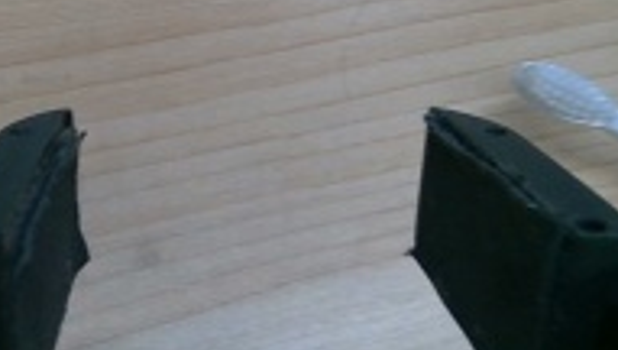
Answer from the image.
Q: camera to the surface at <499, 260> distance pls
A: ~90 millimetres.
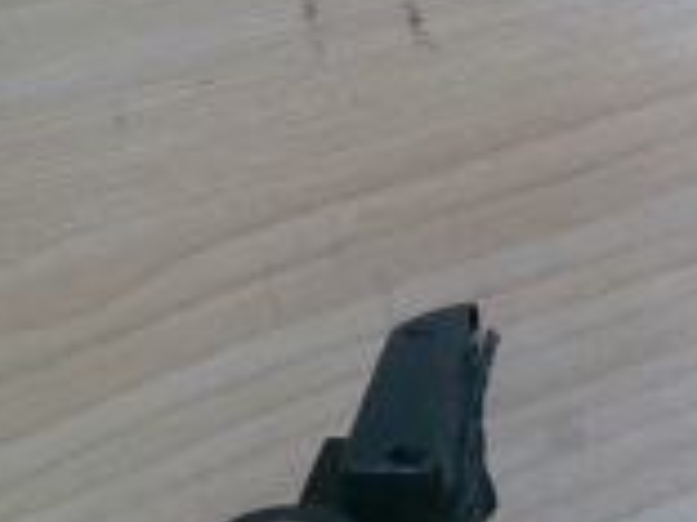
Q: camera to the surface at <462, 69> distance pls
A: ~199 millimetres.
